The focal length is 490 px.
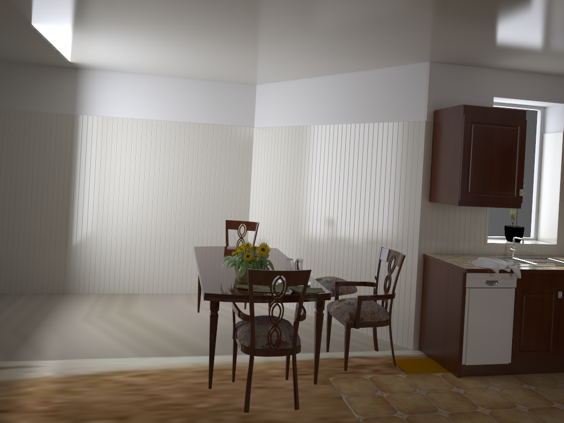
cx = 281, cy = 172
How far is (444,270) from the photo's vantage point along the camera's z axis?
150 inches

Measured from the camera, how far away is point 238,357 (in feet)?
12.4

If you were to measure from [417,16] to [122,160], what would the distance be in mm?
3629

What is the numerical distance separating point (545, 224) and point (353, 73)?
2.29m

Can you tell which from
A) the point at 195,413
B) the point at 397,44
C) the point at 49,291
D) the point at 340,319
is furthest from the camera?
the point at 49,291

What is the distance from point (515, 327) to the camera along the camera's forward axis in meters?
3.67

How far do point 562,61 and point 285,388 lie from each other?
10.7 feet

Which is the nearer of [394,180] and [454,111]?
[454,111]

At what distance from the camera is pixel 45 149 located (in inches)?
206

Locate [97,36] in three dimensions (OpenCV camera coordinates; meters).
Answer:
(-1.48, -1.09, 3.89)

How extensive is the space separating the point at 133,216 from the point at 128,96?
134cm

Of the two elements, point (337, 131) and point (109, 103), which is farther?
point (109, 103)

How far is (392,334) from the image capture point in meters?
4.28

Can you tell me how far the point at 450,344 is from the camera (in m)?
3.68

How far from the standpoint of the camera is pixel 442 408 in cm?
308

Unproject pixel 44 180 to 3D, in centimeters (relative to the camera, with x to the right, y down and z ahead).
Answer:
(-255, 9, 523)

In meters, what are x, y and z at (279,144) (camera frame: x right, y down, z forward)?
(-0.03, -0.32, 5.38)

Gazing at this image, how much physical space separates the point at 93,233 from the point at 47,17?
262 centimetres

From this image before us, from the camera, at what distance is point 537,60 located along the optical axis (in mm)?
3904

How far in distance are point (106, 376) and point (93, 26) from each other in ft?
8.18

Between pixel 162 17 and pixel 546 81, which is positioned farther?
pixel 546 81

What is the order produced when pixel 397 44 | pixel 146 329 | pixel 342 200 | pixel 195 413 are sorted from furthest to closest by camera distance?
pixel 342 200
pixel 146 329
pixel 397 44
pixel 195 413

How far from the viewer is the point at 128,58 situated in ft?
15.3
